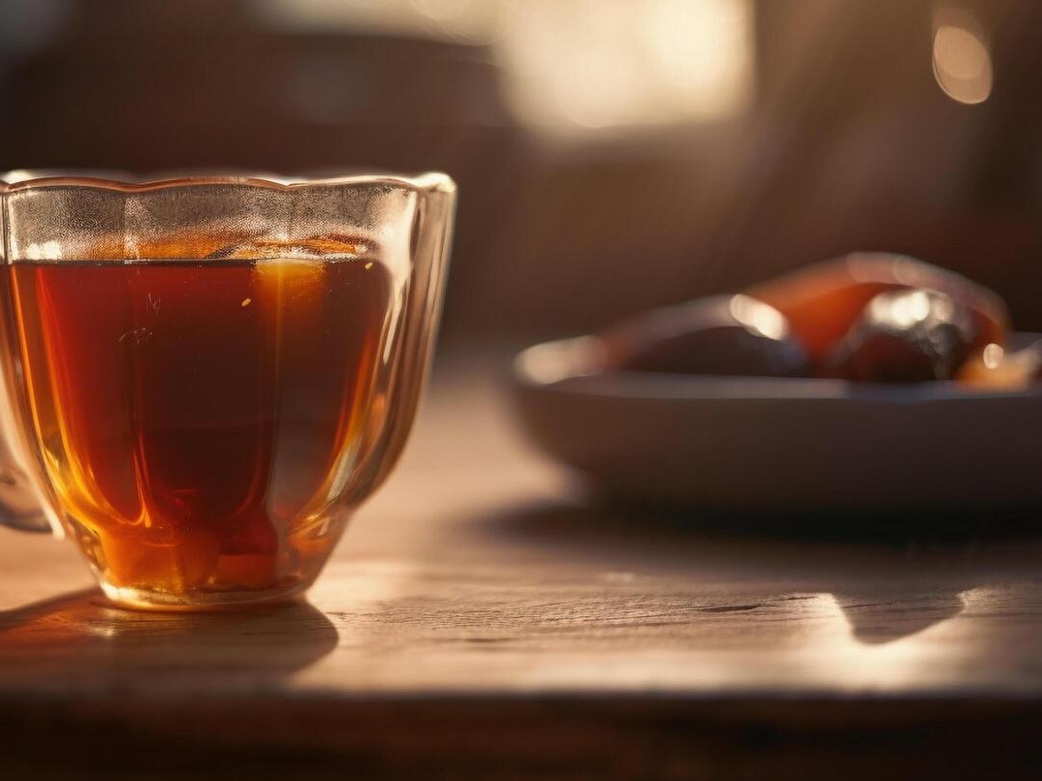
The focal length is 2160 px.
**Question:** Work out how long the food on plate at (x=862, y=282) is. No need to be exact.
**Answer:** 0.06 meters

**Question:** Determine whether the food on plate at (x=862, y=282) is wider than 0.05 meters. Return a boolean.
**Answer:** False

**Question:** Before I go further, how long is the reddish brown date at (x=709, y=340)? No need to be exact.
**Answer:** 0.04 meters

